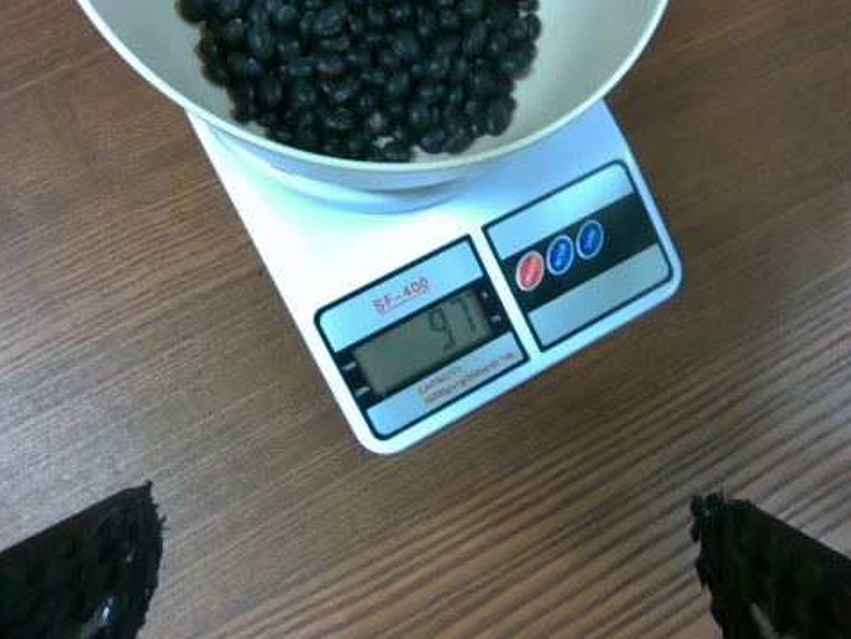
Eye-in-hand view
### How far must I push the gripper forward so the fingertips line up with the scale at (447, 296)? Round it.
13 cm in the pointing direction.

### What is the two-direction offset between the gripper axis and the bowl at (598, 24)? Round it.
I'd say 5 cm to the right and 8 cm up.

### Forward gap along the approach axis between gripper tips and the bowl? Round it.
Roughly 13 cm.

